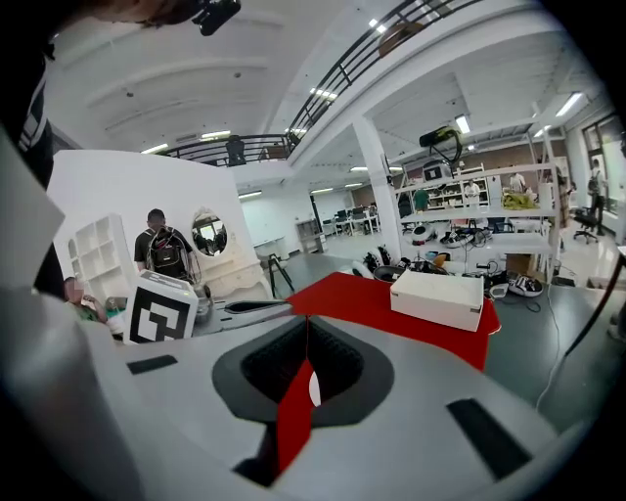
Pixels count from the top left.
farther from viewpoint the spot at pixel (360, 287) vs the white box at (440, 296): the spot at pixel (360, 287)
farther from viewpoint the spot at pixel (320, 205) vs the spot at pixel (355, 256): the spot at pixel (320, 205)
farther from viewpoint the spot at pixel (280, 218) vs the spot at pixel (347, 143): the spot at pixel (280, 218)
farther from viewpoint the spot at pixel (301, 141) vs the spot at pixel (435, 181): the spot at pixel (301, 141)
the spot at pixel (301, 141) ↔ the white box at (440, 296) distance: 3.60 m
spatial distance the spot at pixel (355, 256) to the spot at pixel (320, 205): 2.85 m
